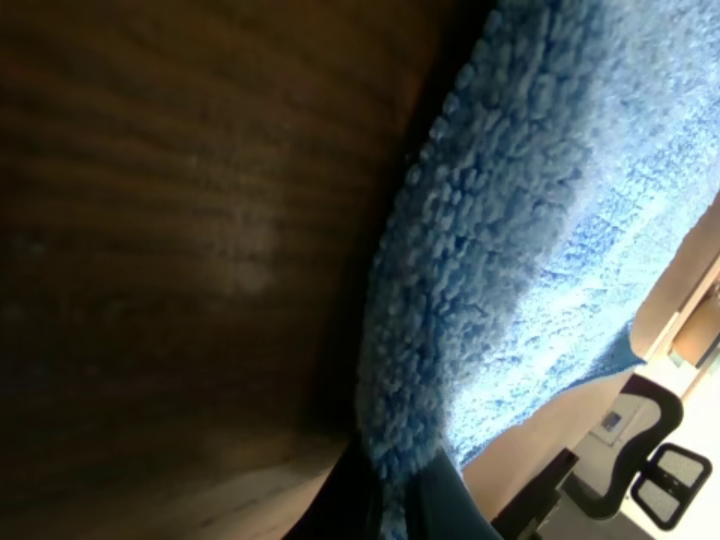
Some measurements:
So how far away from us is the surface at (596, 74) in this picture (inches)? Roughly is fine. about 3 in
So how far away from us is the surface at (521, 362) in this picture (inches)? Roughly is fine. about 6 in
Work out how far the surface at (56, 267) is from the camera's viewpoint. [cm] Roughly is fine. about 4 cm
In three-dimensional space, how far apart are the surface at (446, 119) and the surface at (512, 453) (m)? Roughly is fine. about 0.25 m
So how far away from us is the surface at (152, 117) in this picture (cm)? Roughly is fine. about 4 cm
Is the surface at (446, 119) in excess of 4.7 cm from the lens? yes
